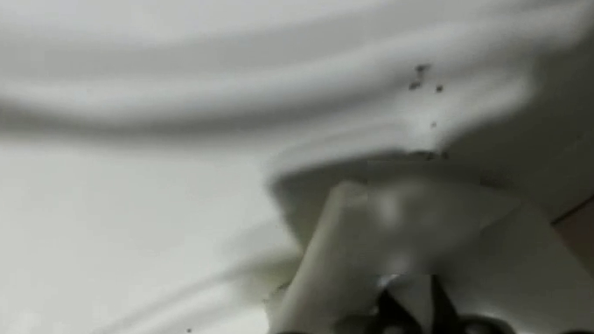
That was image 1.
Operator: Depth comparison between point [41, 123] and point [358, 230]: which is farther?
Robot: Point [358, 230]
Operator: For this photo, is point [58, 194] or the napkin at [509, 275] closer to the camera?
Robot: Point [58, 194]
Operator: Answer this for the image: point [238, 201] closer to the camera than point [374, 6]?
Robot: No
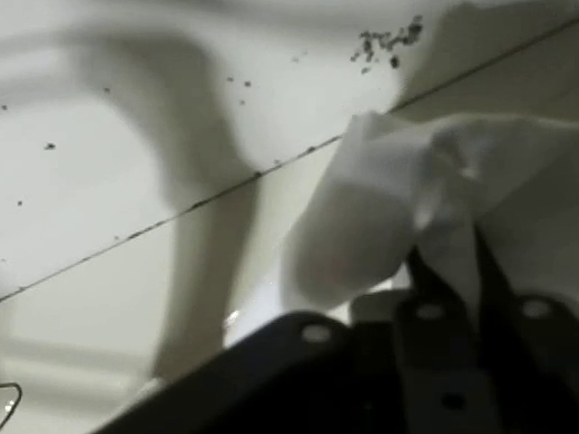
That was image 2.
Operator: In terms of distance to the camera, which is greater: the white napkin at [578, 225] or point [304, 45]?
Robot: Point [304, 45]
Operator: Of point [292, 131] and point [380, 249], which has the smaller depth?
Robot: Point [380, 249]
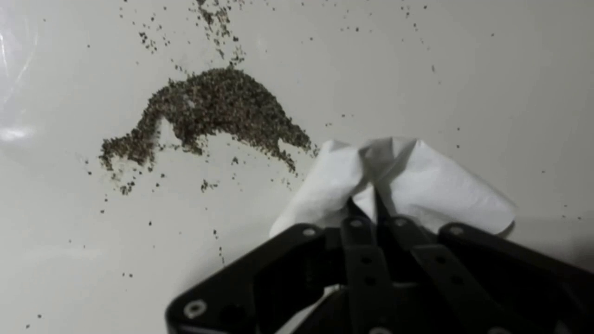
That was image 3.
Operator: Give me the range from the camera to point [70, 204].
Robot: 15.8 cm
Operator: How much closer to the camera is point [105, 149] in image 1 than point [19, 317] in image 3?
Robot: 3.9 cm
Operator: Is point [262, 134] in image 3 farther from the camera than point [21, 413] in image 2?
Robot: No
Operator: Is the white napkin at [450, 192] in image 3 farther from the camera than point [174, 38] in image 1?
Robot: Yes
